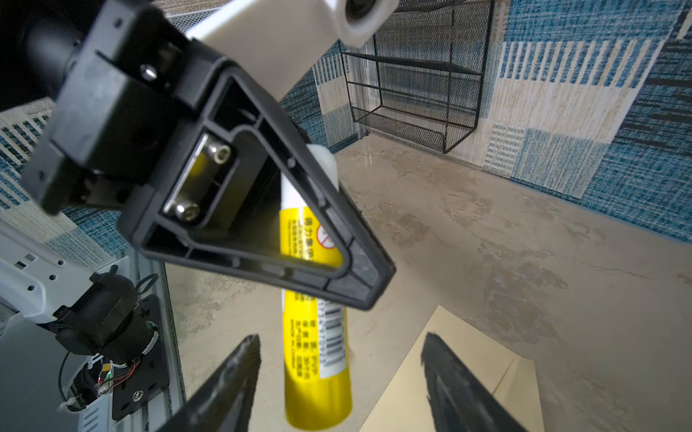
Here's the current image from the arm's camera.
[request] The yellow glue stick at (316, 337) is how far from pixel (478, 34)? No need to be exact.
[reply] 62 centimetres
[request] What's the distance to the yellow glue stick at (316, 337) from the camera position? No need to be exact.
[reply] 8 centimetres
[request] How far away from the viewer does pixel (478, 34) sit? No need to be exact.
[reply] 48 centimetres
